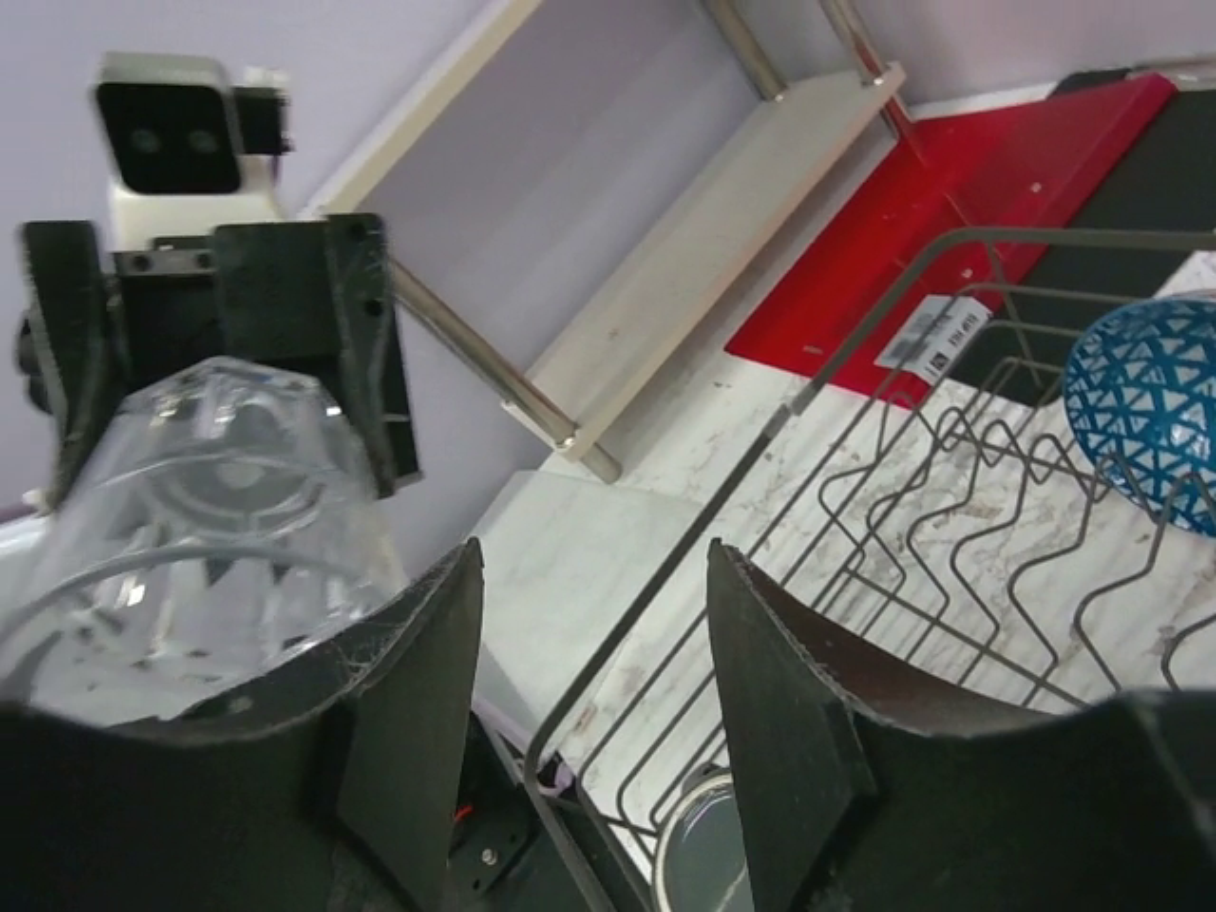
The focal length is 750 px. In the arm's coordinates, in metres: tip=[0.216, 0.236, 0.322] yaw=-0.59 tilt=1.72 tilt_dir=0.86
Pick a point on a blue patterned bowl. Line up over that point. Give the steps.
Blue patterned bowl: at (1142, 365)
Going straight down, the gripper lands: below the picture
Gap right in the picture ≈ 0.159 m
Gap up in the picture ≈ 0.201 m
Picture right, in the arm's axes = (cos(yaw), sin(yaw)) = (cos(-0.59), sin(-0.59)) = (0.831, -0.556)
Picture up, in the arm's axes = (-sin(yaw), cos(yaw)) = (0.556, 0.831)
Move = gap right · picture right + gap up · picture up = 0.159 · (0.831, -0.556) + 0.201 · (0.556, 0.831) = (0.244, 0.079) m
Goal = tip + move = (0.216, 0.236) + (0.244, 0.079) = (0.460, 0.315) m
Length of the move = √(0.244² + 0.079²) = 0.256 m
Lined up before moving (within 0.02 m)? 0.256 ≥ 0.02, so no
